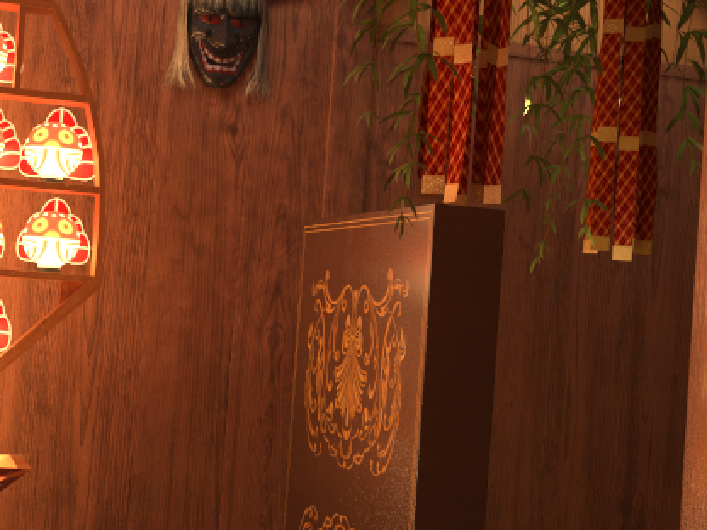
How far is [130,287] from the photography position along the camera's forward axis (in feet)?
14.3

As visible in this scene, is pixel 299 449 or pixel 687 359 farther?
pixel 687 359

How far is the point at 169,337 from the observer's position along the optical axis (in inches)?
172

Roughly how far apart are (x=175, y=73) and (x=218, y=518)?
1.31 metres

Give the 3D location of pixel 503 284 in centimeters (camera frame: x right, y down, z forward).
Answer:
(47, 6, 467)

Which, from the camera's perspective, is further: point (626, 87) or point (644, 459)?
point (644, 459)

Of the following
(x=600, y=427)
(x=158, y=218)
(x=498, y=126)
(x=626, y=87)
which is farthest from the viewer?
(x=600, y=427)

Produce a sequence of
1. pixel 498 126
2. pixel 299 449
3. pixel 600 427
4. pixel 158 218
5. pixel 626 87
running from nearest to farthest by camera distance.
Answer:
pixel 498 126 < pixel 299 449 < pixel 626 87 < pixel 158 218 < pixel 600 427

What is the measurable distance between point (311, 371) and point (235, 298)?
101 centimetres

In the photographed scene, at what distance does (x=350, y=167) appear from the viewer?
4.53m

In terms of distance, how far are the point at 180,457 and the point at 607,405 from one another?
137 centimetres

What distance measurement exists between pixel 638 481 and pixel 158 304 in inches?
64.5

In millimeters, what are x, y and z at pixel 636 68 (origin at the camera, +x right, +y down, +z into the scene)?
(724, -502, 3832)

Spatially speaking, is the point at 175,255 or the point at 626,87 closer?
the point at 626,87

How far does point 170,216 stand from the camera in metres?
4.39

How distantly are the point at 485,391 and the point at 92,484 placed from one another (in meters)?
1.78

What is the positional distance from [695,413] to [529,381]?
2.44m

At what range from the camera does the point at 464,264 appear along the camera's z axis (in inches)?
114

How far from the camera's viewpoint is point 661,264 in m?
4.82

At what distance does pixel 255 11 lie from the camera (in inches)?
173

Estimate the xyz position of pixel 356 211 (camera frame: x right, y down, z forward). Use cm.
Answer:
(1, -16, 453)

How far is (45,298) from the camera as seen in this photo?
14.1 feet

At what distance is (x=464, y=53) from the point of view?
3.00 m
